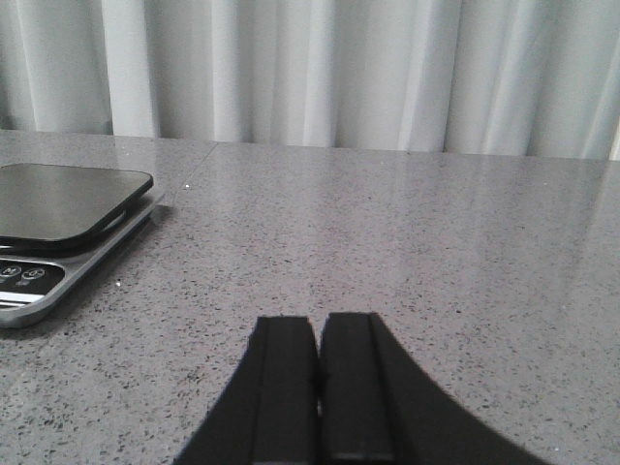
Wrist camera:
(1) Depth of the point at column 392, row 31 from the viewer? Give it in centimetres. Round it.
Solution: 65 centimetres
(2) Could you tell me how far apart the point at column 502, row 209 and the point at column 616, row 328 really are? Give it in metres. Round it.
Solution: 0.20 metres
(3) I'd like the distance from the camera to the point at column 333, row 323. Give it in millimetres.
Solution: 102 millimetres
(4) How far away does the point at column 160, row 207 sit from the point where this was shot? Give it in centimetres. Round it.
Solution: 45 centimetres
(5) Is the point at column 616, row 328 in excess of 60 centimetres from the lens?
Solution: Nope
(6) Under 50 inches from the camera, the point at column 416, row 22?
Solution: Yep
